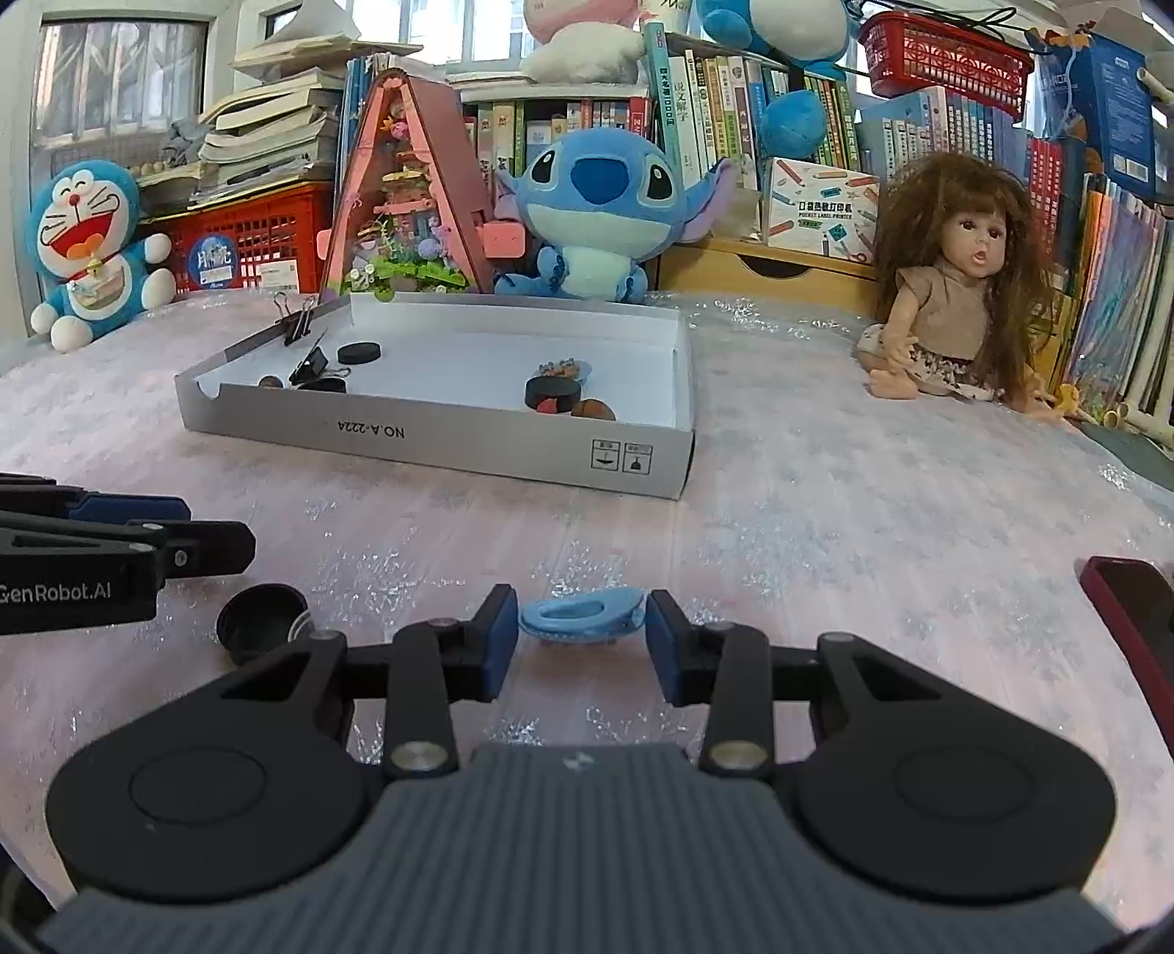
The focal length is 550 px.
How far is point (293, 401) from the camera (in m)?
0.253
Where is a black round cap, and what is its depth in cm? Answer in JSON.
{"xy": [540, 389], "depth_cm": 32.1}
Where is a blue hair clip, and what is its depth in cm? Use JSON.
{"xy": [605, 614], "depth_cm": 14.6}
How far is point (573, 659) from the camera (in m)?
0.168
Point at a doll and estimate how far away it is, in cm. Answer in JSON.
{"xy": [960, 263], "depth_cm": 37.0}
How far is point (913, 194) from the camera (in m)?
0.367
